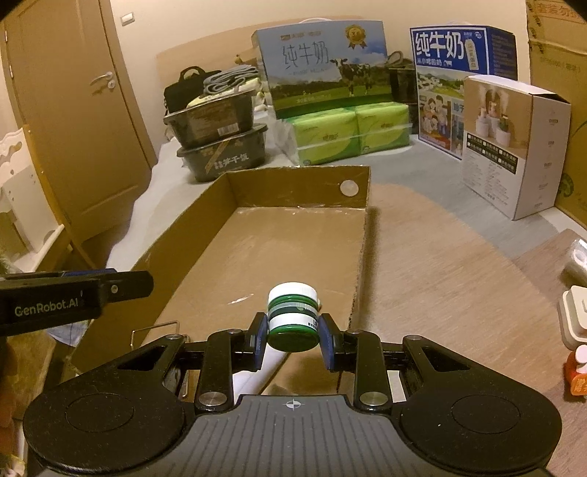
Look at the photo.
<question>Taking depth into account, what's the distance between the spot at x=436, y=240 and the spot at x=310, y=378?
A: 0.413 m B: 0.800 m C: 0.213 m</question>
<answer>C</answer>
<question>Need the closer of the spot at x=264, y=85 and the spot at x=246, y=384 to the camera.
A: the spot at x=246, y=384 B: the spot at x=264, y=85</question>
<answer>A</answer>
<question>Can you measure the spot at x=69, y=196 to the spot at x=246, y=384?
A: 2.027 m B: 3.349 m</question>
<answer>A</answer>
<question>Which sits further from the lens, the spot at x=310, y=378 or the spot at x=116, y=138?
A: the spot at x=116, y=138 B: the spot at x=310, y=378</question>
<answer>A</answer>
<question>depth from camera for the spot at x=436, y=240
A: 0.291 m B: 0.186 m</question>
<answer>A</answer>
<question>Is the gap between the camera and the spot at x=149, y=64 smaller than 2.4 m?
A: Yes B: No</question>
<answer>A</answer>
<question>How much is the distance from the spot at x=149, y=64 to the spot at x=264, y=85?
A: 5.871 m B: 0.582 m C: 1.258 m D: 2.718 m</question>
<answer>C</answer>
<question>What is the depth value of the spot at x=69, y=196?
A: 0.797 m B: 4.504 m C: 2.529 m D: 1.420 m</question>
<answer>D</answer>
